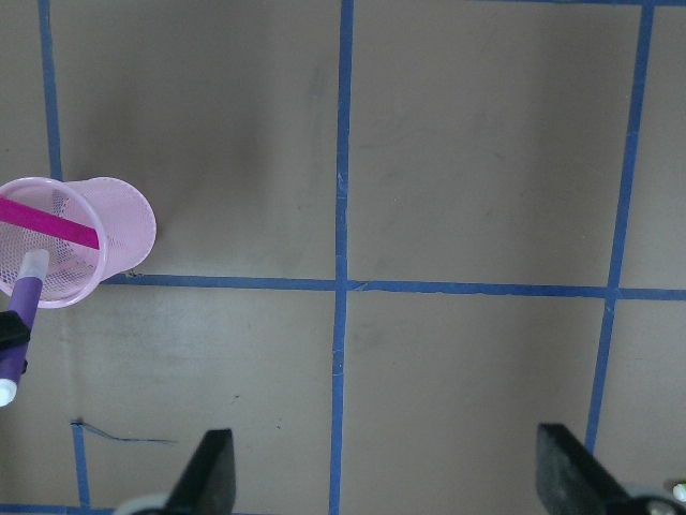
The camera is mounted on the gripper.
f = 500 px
Report the depth value at pixel (197, 495).
Answer:
11.2 cm
I'm checking: pixel (315, 340) further than 32 cm from the camera? Return a boolean.
Answer:
true
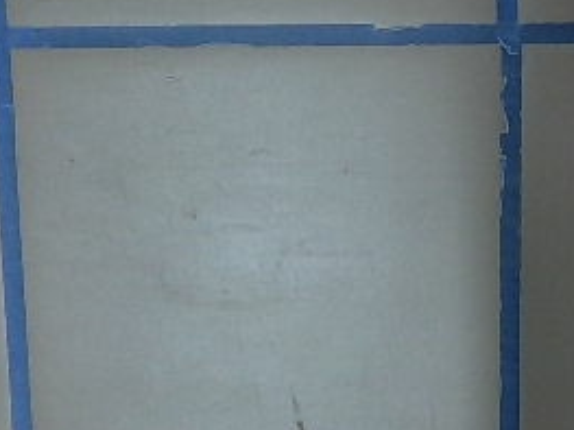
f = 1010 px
Report the depth value at pixel (572, 16).
Answer:
45.2 cm
I'm checking: pixel (90, 97) further than 29 cm from the camera? Return a boolean.
Answer:
true
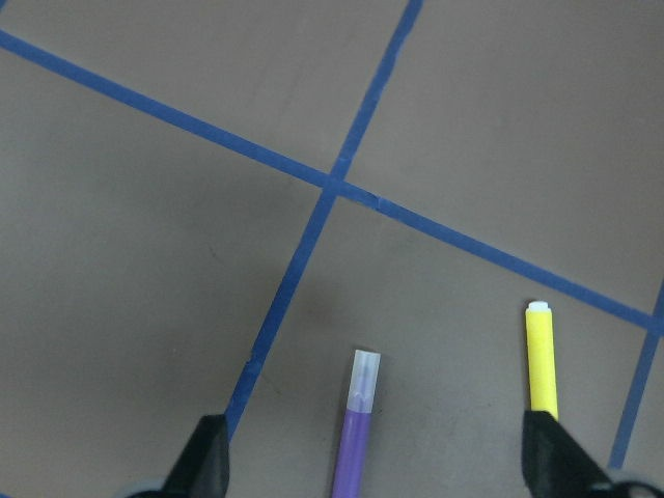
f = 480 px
Report the depth value at pixel (619, 432).
Answer:
31.1 cm
I'm checking: pixel (383, 148) further than 18 cm from the camera? Return a boolean.
Answer:
true
